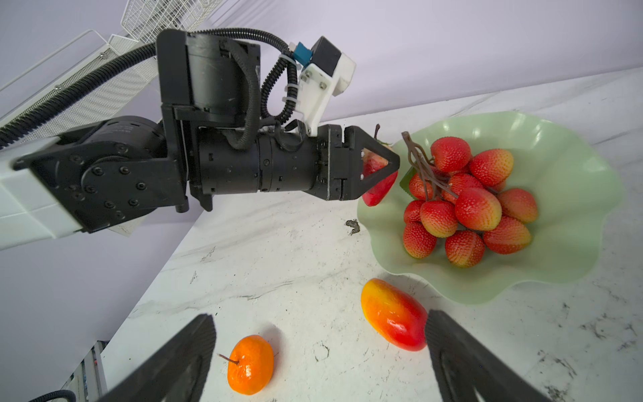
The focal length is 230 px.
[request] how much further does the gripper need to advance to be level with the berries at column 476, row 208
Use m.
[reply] 0.118
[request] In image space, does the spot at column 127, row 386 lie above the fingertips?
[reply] no
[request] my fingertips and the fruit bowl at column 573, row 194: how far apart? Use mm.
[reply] 264
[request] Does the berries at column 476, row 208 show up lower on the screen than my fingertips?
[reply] no
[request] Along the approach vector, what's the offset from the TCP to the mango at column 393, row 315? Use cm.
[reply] 8.8
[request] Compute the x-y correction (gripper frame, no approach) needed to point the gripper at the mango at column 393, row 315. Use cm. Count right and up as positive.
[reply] [+7.7, -11.4]
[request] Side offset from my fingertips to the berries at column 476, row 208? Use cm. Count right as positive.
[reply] +14.9
